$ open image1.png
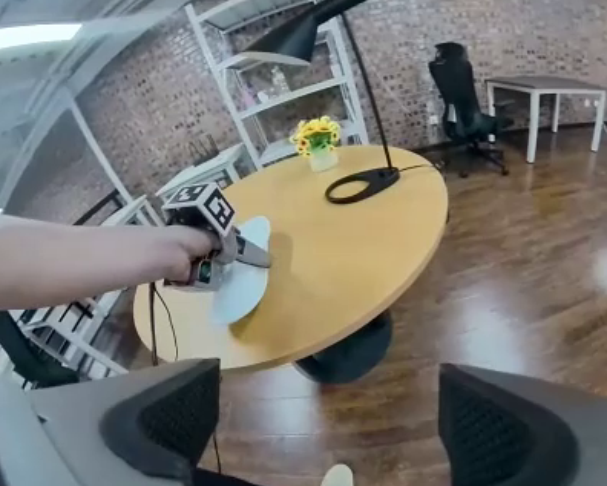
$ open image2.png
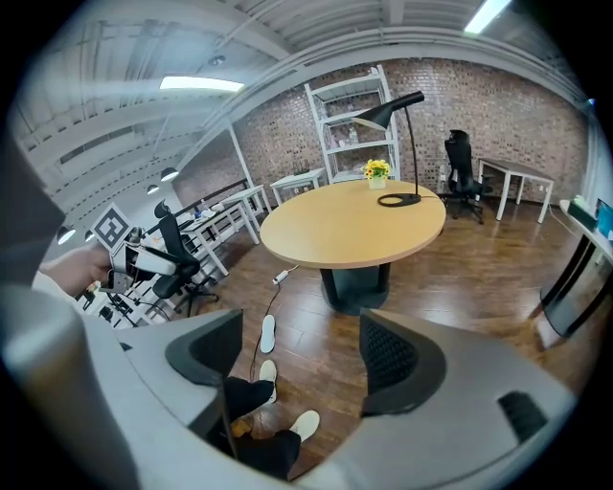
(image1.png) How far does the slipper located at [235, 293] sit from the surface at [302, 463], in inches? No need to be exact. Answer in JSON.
{"answer_in": 36}
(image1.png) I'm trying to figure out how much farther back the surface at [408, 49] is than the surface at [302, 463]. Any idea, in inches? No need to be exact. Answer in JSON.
{"answer_in": 49}
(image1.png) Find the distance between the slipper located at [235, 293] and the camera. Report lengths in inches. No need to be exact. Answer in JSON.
{"answer_in": 16}
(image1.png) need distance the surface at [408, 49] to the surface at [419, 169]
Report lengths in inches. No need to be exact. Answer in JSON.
{"answer_in": 98}
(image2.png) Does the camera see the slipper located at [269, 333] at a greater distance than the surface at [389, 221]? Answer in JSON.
{"answer": true}
